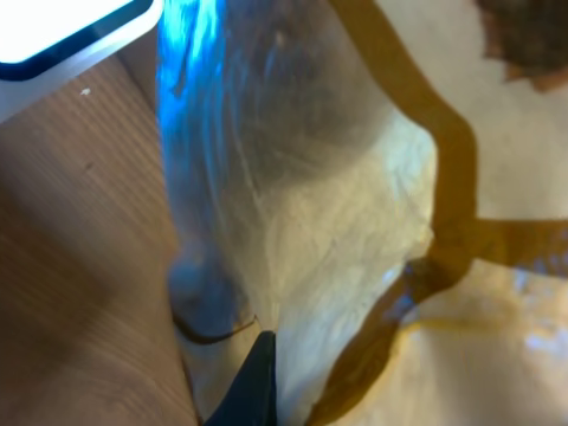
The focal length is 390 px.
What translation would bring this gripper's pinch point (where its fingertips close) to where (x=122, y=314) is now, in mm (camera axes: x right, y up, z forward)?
(-107, -30, 155)

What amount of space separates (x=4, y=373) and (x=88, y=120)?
0.462 feet

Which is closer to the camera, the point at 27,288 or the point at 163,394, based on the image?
the point at 27,288

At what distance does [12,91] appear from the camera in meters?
0.136

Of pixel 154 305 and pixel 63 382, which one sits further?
pixel 154 305

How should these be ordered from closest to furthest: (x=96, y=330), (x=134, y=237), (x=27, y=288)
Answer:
1. (x=27, y=288)
2. (x=96, y=330)
3. (x=134, y=237)

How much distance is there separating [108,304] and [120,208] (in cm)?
6.0

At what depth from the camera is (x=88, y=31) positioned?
0.497 ft

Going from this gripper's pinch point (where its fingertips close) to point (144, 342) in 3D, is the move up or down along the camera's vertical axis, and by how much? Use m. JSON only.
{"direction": "down", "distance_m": 0.054}

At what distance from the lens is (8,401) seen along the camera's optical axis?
19.1cm

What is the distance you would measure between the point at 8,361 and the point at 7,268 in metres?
0.045

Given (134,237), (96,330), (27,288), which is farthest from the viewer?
(134,237)

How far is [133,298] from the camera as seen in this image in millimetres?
258

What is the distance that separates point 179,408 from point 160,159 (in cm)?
18.6

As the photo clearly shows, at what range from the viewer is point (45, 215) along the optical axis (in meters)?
0.209

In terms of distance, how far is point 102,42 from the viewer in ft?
0.515

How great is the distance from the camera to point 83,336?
0.741 feet

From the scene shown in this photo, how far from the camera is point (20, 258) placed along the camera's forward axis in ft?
0.650

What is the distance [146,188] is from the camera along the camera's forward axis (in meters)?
0.271

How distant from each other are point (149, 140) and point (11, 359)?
0.499 feet

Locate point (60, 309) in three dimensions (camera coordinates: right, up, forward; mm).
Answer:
(-122, -53, 215)

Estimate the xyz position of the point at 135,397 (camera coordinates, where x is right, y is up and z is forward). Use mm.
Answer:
(-98, -121, 257)

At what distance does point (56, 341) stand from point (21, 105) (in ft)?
0.434

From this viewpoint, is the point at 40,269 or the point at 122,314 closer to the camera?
the point at 40,269

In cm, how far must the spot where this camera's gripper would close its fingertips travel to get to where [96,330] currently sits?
18.4

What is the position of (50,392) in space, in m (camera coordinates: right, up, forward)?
(-0.123, -0.095, 0.208)
